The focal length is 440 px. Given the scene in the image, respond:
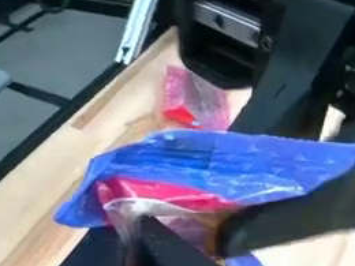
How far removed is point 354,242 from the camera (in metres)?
0.334

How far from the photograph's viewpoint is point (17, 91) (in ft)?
6.726

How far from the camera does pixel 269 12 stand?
0.535 ft

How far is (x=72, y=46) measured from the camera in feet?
7.901

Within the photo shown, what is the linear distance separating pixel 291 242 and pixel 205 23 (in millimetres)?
111

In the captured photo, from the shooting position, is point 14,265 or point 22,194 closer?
point 14,265

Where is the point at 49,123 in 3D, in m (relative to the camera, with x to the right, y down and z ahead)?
(-0.133, -0.010, 0.450)

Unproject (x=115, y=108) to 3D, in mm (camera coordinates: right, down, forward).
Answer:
(-66, -26, 469)

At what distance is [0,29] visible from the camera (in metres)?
2.673

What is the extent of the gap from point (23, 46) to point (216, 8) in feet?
8.042

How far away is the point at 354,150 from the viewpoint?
118mm

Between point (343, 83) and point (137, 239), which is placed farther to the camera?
point (343, 83)

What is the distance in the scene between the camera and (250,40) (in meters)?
0.190

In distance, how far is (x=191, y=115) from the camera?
44.6 centimetres

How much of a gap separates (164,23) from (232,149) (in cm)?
52.4

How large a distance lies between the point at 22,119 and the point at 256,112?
6.108 ft

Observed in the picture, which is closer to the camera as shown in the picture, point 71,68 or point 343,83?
point 343,83
